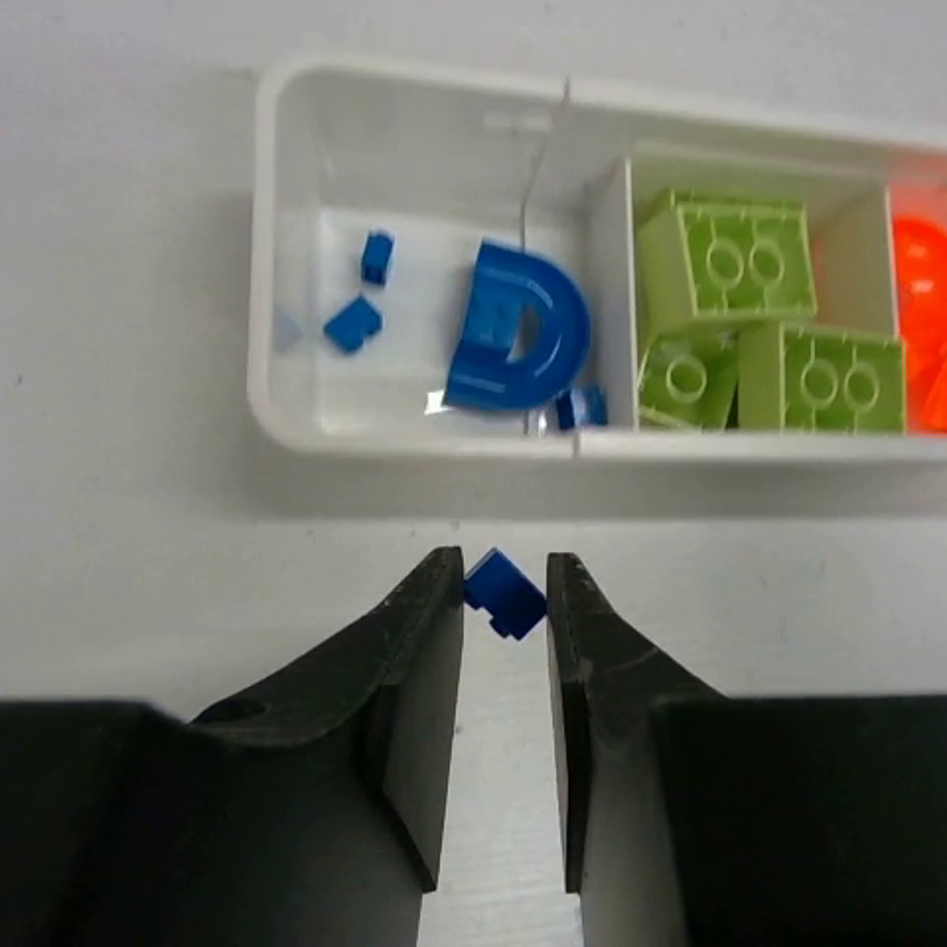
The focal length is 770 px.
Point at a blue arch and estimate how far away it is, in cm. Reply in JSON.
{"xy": [519, 352], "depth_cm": 24.1}
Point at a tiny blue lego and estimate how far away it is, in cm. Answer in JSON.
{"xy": [506, 594], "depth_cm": 15.1}
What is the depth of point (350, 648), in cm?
9.4
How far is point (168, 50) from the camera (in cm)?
23.6
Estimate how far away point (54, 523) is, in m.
0.22
